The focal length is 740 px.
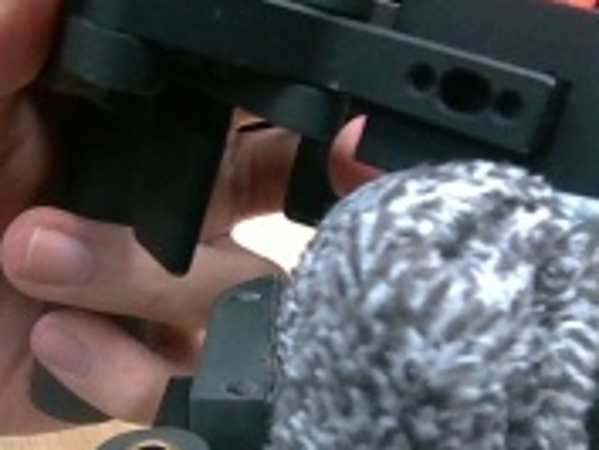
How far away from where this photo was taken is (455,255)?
0.204 ft

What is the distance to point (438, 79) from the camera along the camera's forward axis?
0.248ft

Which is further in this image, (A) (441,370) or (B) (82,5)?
(B) (82,5)

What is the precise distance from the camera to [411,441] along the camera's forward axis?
2.38 inches

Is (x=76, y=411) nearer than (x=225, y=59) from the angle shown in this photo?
No

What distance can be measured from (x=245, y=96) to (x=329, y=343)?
0.04m

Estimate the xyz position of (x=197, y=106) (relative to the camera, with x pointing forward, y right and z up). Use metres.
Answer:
(0.102, -0.014, 0.016)

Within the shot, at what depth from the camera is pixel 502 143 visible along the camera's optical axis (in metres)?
0.07

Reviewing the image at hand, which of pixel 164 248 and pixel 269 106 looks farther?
pixel 164 248

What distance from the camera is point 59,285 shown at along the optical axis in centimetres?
12.8

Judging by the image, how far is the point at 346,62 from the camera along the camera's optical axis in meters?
0.08

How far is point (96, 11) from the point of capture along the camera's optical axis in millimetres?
91

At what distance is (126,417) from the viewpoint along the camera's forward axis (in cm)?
14.4

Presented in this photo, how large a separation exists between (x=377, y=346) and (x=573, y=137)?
0.03 meters

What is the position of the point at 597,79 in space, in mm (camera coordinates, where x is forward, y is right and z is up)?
(72, 29, 14)

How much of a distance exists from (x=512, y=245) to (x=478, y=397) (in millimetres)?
14

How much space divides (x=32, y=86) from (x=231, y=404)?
0.07 m
